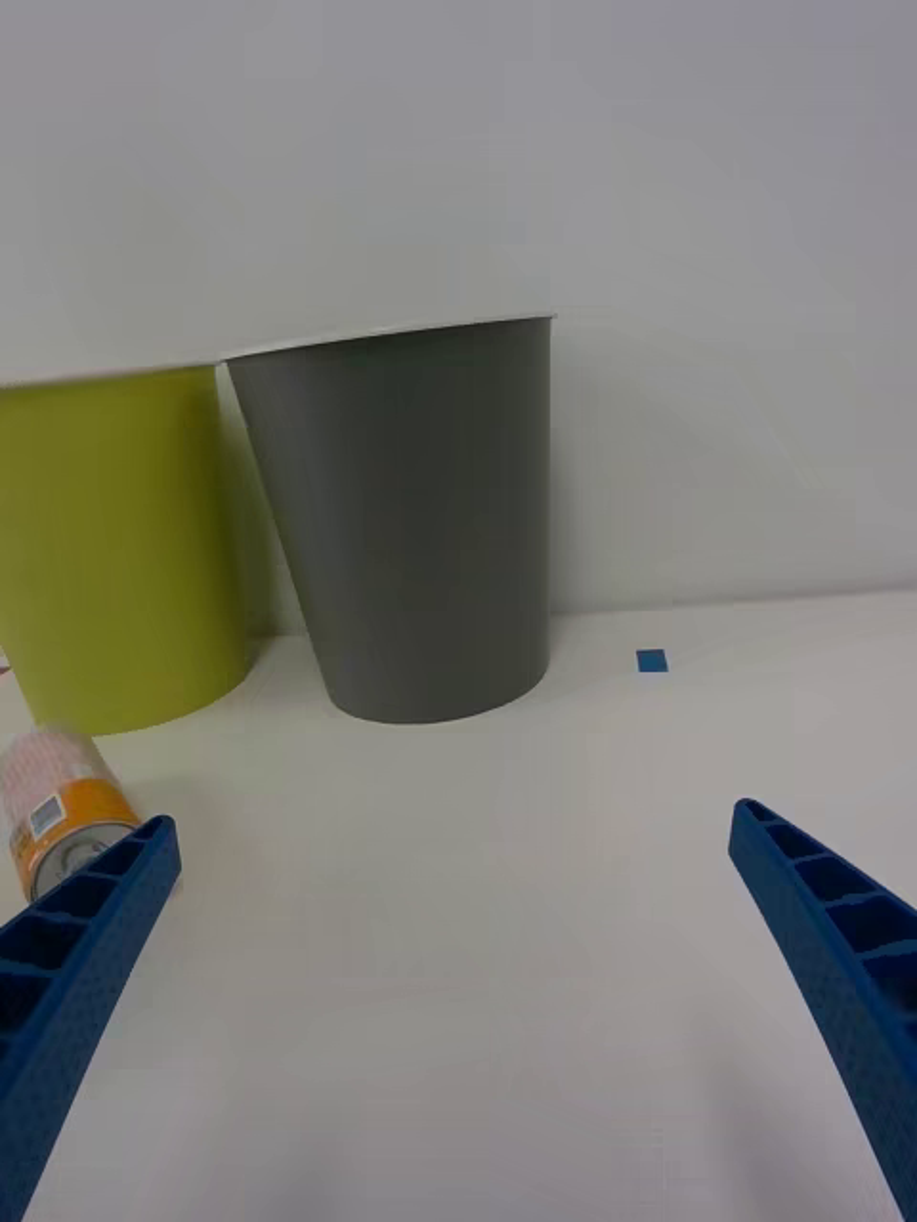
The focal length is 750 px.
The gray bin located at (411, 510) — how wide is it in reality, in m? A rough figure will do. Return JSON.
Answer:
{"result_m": 0.16}
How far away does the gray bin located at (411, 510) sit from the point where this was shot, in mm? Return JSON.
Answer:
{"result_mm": 410}
